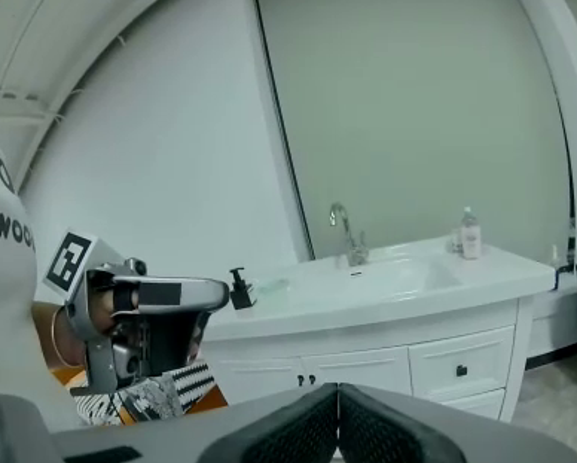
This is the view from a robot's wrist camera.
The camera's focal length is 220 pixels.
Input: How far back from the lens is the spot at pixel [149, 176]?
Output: Depth: 51 inches.
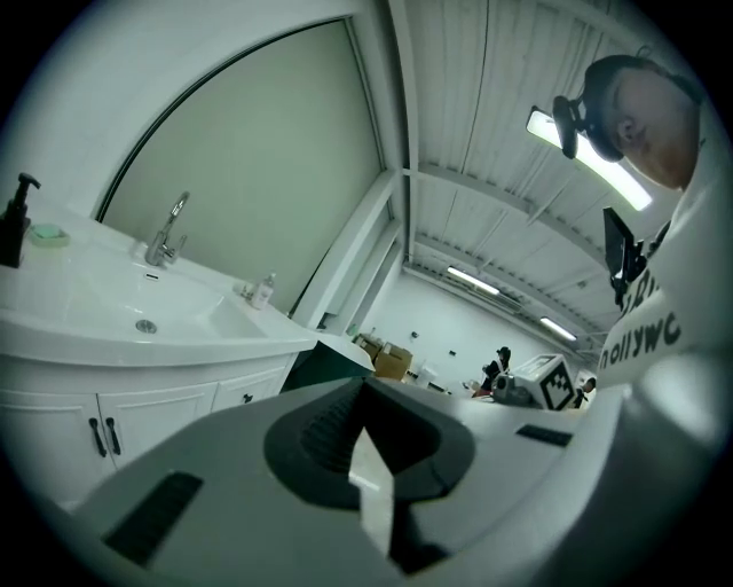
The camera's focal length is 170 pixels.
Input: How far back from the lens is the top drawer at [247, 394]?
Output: Depth: 19 inches.
